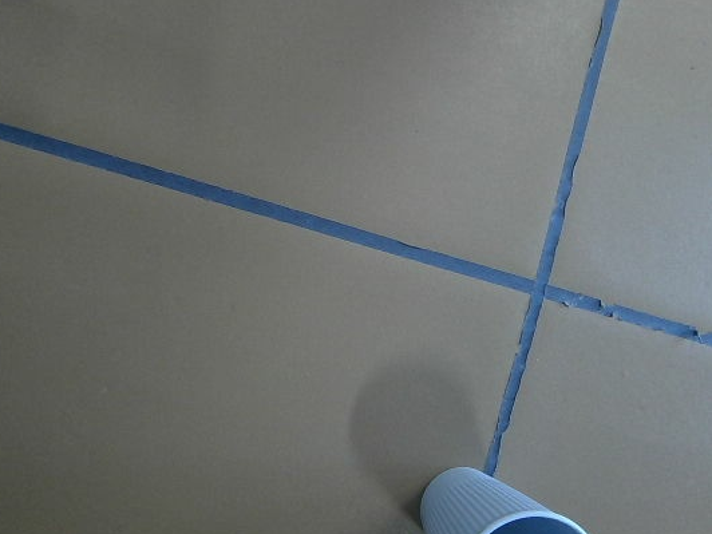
the spot at (95,353) camera range	0.383 metres
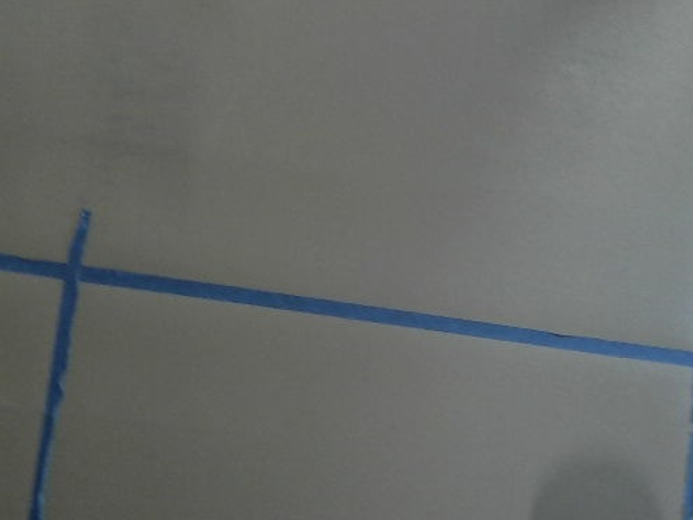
the spot at (307,392) camera range	0.400 metres
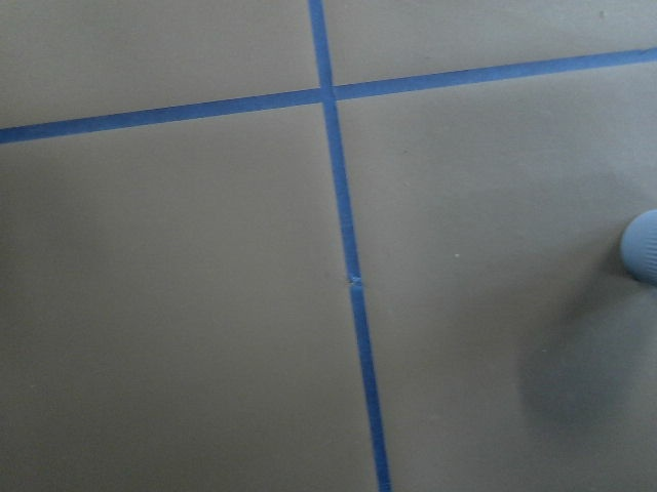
the spot at (214,281) camera range	0.346 metres
